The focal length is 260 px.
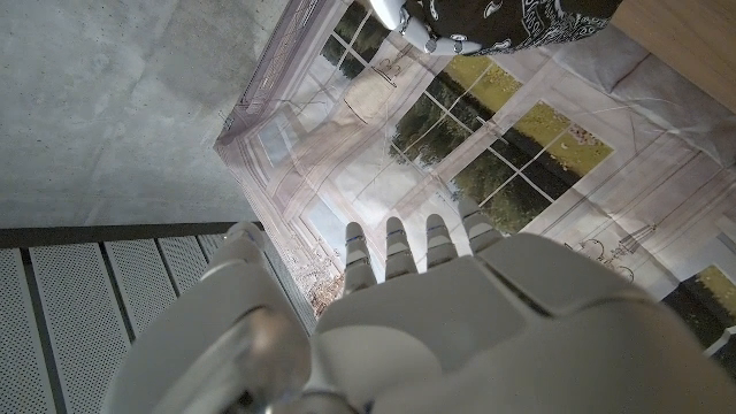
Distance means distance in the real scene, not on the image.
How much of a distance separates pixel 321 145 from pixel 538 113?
1.614ft

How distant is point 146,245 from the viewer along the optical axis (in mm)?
1205

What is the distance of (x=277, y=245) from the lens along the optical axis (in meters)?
0.752

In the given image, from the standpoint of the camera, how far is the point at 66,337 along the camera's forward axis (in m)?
0.840

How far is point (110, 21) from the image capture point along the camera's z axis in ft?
2.225

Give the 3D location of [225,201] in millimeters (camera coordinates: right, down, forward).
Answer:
(-795, -64, 1486)

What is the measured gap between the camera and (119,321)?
0.963 metres

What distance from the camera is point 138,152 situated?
977 mm

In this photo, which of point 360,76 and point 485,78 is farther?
point 360,76

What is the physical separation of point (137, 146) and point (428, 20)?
1.134 m

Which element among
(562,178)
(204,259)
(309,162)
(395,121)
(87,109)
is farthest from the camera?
(204,259)

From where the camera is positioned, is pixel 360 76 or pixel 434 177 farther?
pixel 360 76

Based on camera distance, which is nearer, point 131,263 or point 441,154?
point 441,154

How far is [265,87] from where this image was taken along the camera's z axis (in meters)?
0.869

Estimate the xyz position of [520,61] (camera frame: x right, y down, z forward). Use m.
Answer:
(0.315, -0.280, 0.512)

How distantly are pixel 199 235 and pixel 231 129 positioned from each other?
77.7cm

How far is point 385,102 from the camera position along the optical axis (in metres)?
0.635

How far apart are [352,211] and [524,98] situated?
41.3cm

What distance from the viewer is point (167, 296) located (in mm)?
1134

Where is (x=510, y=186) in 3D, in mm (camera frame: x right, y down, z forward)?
(273, -46, 474)

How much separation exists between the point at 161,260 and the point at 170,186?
327 mm

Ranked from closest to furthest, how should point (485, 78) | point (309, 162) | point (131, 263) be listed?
point (485, 78) → point (309, 162) → point (131, 263)

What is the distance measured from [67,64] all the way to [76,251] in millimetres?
676
